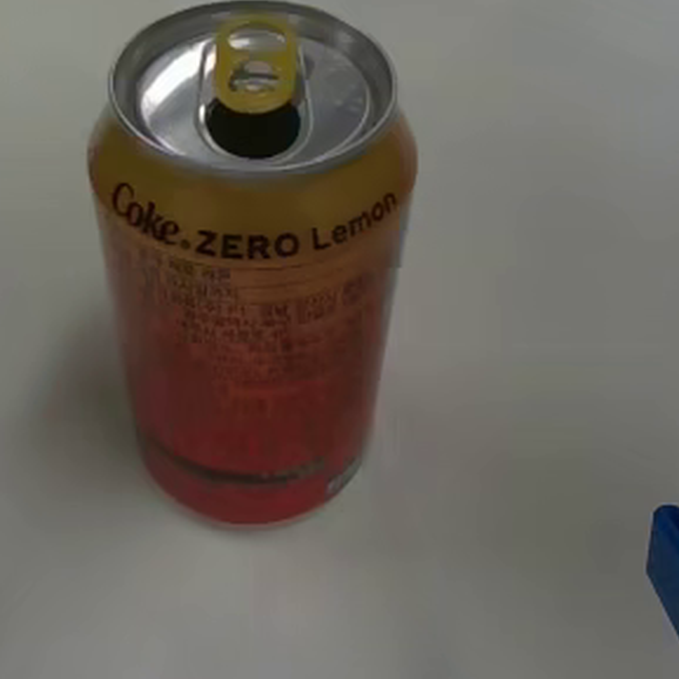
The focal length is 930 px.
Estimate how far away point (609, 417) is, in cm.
27.3
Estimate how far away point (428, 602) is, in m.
0.232
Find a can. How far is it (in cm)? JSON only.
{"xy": [252, 207], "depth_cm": 16.2}
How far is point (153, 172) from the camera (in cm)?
16.5
